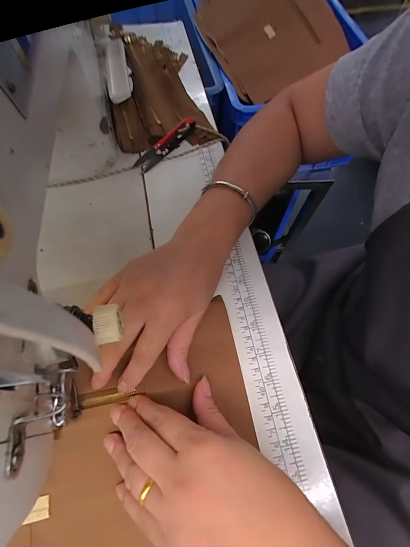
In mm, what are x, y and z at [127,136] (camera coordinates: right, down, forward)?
(-101, -179, 361)

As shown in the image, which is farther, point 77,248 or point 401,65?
point 77,248

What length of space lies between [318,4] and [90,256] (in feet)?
2.59

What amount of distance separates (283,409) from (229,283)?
0.13m

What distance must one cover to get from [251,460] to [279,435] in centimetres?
6.3

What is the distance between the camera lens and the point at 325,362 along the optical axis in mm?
408

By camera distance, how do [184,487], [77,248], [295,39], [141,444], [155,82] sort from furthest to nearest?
[295,39] → [155,82] → [77,248] → [141,444] → [184,487]

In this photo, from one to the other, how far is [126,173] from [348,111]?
255mm

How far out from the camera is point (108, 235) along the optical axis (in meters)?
0.31

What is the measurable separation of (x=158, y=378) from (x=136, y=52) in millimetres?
461

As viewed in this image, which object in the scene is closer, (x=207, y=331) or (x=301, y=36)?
(x=207, y=331)

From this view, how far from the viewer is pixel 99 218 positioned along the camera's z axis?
319mm

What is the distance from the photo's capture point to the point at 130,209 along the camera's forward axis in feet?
1.07

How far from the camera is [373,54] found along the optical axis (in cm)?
24.3

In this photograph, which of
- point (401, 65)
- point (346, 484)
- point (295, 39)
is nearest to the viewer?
point (401, 65)

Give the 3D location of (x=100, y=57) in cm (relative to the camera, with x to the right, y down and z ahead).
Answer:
(-13.3, -27.5, 35.1)

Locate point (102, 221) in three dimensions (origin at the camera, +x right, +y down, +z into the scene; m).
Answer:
(-0.118, -0.060, 0.318)

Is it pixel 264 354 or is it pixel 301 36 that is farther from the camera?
pixel 301 36

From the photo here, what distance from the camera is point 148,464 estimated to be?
18.2cm

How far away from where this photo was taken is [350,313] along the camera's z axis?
0.36 m

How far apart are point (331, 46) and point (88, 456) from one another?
103.2cm

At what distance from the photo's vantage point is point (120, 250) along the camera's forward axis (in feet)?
1.01

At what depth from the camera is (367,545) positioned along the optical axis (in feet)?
1.03
